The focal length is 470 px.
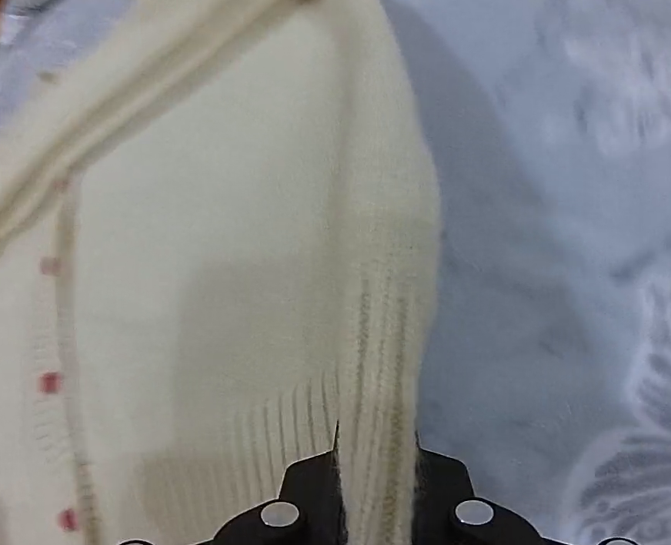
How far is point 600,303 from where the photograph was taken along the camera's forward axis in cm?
13.9

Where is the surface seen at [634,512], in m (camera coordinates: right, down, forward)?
(0.089, 0.072, 0.110)

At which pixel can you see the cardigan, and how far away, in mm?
(188, 249), 221 mm

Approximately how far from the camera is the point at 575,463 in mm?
125

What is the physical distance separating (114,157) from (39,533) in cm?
23.9

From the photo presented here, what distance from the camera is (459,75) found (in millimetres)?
200

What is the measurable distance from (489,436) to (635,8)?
0.683 ft

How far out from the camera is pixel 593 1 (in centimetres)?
18.4

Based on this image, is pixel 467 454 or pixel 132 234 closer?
pixel 467 454

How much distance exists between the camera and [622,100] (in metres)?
0.160

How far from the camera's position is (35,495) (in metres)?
0.212

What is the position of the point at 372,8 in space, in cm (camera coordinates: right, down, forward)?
(1.5, -12.8, 20.6)

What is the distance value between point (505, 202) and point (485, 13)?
11.4 cm

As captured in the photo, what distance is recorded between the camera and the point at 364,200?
13.4 centimetres

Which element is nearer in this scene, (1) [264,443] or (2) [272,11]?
(1) [264,443]

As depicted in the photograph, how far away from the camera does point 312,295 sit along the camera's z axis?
180 mm

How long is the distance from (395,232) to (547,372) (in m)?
0.068

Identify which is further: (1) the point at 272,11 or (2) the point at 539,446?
(1) the point at 272,11
